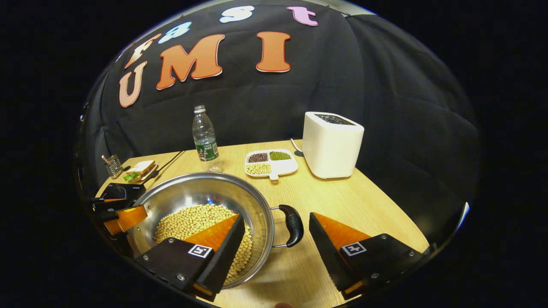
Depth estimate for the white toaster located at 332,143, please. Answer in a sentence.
The depth is 27.5 cm.
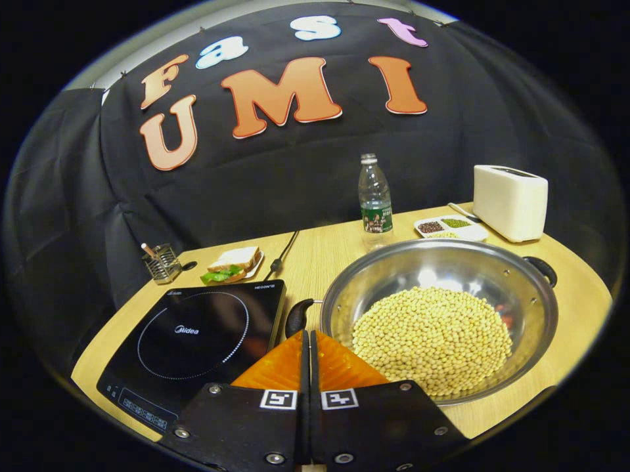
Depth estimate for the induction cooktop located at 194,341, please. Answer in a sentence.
The depth is 20.6 cm.
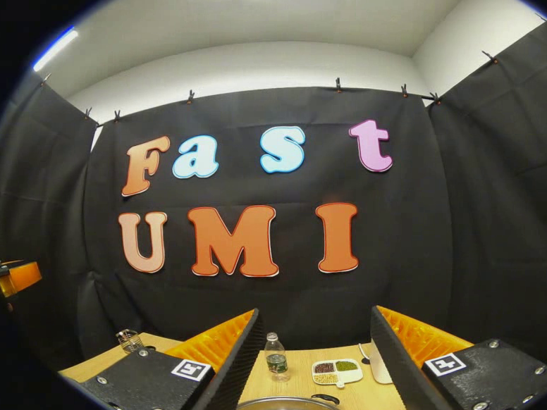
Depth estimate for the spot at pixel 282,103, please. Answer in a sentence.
The depth is 97.9 cm.
